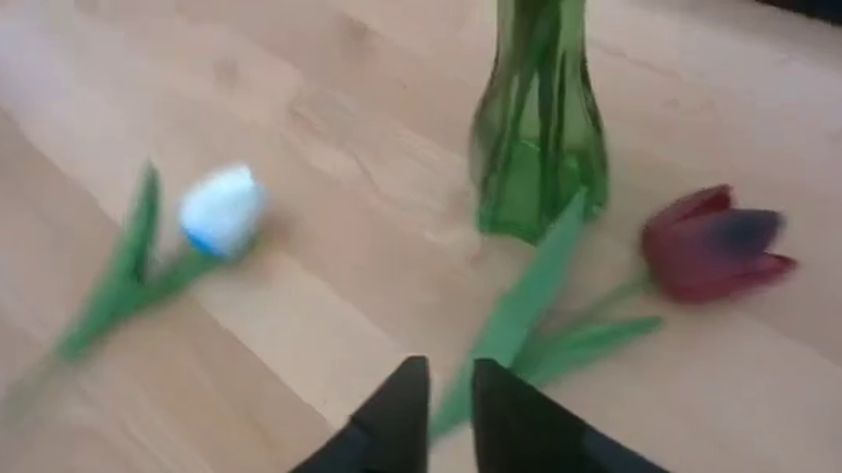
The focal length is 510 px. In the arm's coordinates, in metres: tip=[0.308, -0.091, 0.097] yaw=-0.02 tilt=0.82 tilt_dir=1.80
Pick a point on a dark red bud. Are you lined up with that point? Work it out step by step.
Dark red bud: pixel (715, 245)
Going straight down, the gripper lands at: (497, 438)
Error right in the picture: about 0.087 m
Error up in the picture: about 0.062 m
Picture right, in the arm's axes = (cos(yaw), sin(yaw)) = (cos(-0.02), sin(-0.02)) = (1.000, -0.020)
Picture up, in the arm's axes = (-sin(yaw), cos(yaw)) = (0.020, 1.000)
Move = error right * picture right + error up * picture up = 0.087 * (1.000, -0.020) + 0.062 * (0.020, 1.000) = (0.088, 0.060) m
Goal = tip + move = (0.308, -0.091) + (0.088, 0.060) = (0.396, -0.031) m
Distance to move = sqrt(0.088^2 + 0.060^2) = 0.107 m
Lined up (within 0.02 m)? 0.107 >= 0.02, so no
